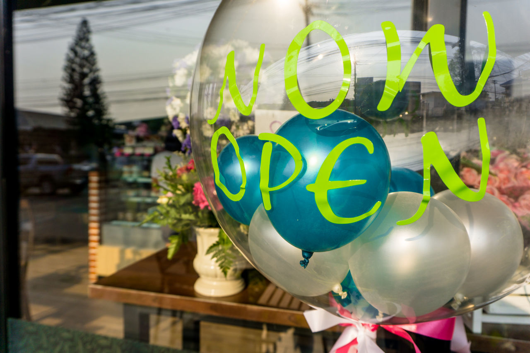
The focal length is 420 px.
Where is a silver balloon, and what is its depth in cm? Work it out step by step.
Pixel: (410, 257)
Endpoints: (372, 305), (449, 208)
Size in the image = √((449 − 372)² + (305 − 208)²) = 124 px
Actual size ≈ 11.5 cm
Distance = focal length × actual size / size in the image = 420 × 11.5 / 124 = 39.0 cm
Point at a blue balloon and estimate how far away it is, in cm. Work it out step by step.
Pixel: (341, 200)
Endpoints: (301, 264), (351, 113)
Size in the image = √((351 − 301)² + (264 − 113)²) = 159 px
Actual size ≈ 13.9 cm
Distance = focal length × actual size / size in the image = 420 × 13.9 / 159 = 36.7 cm
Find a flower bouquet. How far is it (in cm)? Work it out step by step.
Pixel: (188, 212)
Endpoints: (162, 169), (225, 275)
Size in the image = √((225 − 162)² + (275 − 169)²) = 123 px
Actual size ≈ 24.4 cm
Distance = focal length × actual size / size in the image = 420 × 24.4 / 123 = 83.3 cm
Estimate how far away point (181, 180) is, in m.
0.831
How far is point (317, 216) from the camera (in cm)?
36.5
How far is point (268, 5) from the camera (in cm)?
41.6
